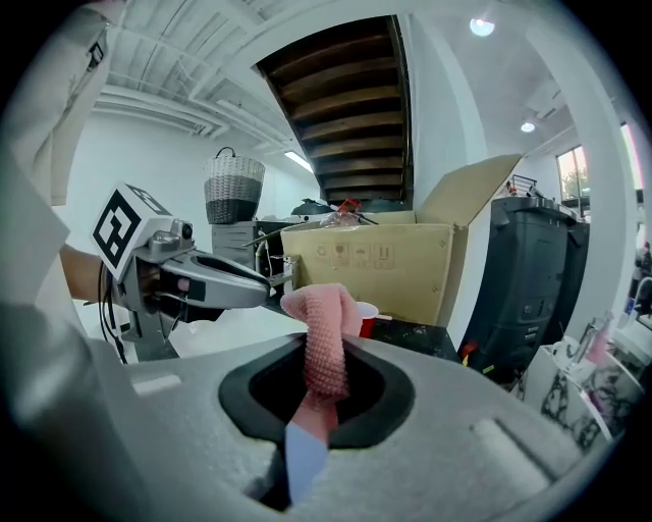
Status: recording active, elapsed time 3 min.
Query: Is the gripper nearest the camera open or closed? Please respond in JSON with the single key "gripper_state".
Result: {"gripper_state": "closed"}
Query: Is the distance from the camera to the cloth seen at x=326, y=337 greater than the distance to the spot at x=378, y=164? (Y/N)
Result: N
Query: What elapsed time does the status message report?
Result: The reported elapsed time is 3 min.
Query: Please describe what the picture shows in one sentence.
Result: A wide-angle view from a gripper shows a pink textured cloth in front of it, with a second device bearing a black-and-white square marker on the left, and an open cardboard box, a woven basket and a large dark bin in the background.
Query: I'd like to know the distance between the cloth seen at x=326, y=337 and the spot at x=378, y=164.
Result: 2.16m
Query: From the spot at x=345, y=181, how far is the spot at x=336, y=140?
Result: 0.64m
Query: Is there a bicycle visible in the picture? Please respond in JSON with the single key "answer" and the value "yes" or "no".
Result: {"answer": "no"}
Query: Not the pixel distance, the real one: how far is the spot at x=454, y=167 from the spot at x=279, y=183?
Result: 3.21m
